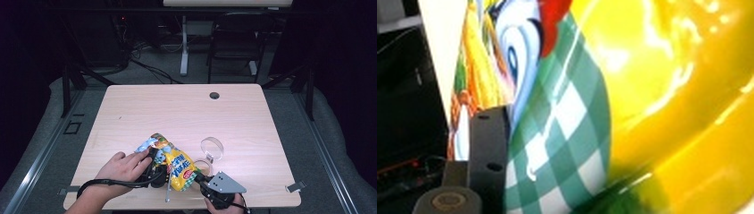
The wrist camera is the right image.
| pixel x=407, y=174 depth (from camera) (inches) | 75.8 |
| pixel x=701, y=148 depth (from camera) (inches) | 2.2 |
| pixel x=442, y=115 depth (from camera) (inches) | 77.1 |
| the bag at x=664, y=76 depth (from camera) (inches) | 2.2 |
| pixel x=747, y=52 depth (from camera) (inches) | 2.1 |
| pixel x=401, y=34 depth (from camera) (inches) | 71.8 |
